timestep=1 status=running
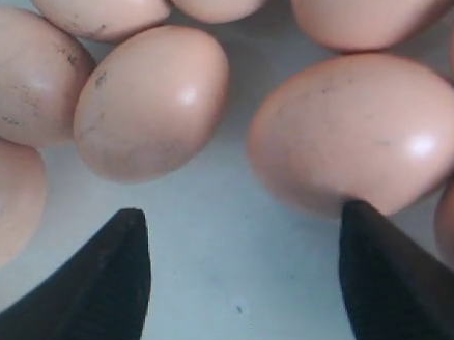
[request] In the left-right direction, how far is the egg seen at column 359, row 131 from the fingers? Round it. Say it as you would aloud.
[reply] right by three centimetres
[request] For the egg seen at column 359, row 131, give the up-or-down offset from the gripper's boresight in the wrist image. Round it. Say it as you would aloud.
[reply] up by three centimetres
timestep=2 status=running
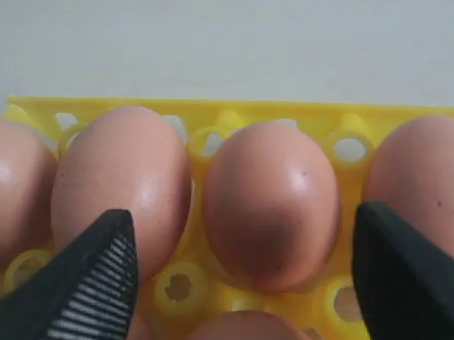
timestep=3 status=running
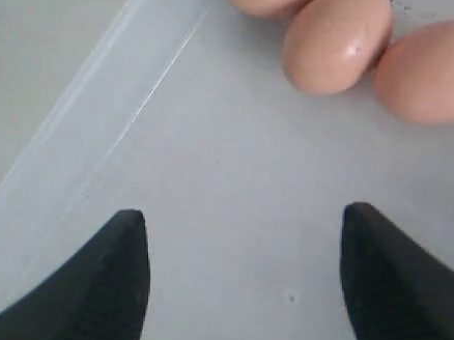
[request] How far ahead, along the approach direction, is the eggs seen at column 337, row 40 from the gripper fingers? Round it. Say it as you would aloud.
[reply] eleven centimetres
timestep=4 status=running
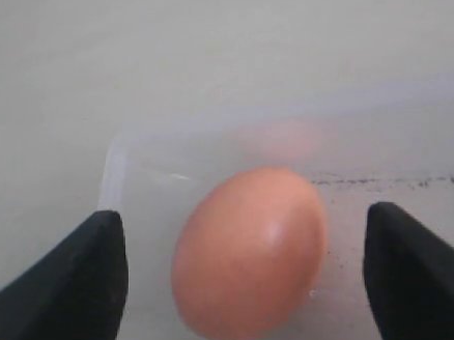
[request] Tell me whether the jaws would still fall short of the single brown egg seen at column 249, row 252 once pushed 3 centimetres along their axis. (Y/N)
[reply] N
